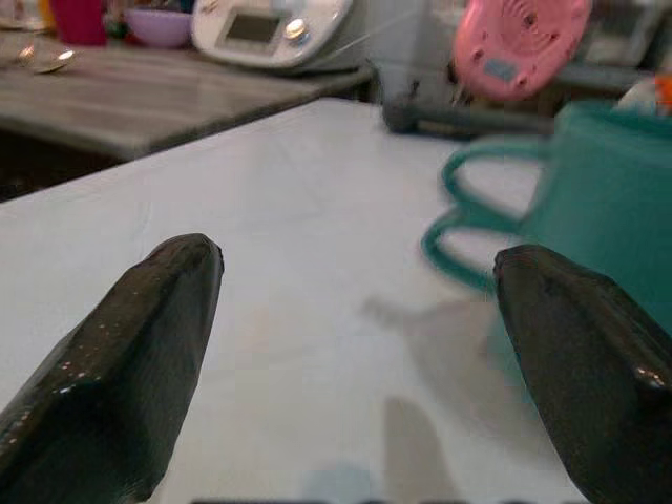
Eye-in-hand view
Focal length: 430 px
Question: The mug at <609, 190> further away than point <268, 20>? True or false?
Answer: False

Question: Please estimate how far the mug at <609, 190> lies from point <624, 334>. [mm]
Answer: Around 51mm

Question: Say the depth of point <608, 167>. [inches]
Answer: Around 3.9in

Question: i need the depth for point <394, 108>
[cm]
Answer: Around 48.2cm

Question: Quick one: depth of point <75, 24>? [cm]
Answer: Around 85.6cm

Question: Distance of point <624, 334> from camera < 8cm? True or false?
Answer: True

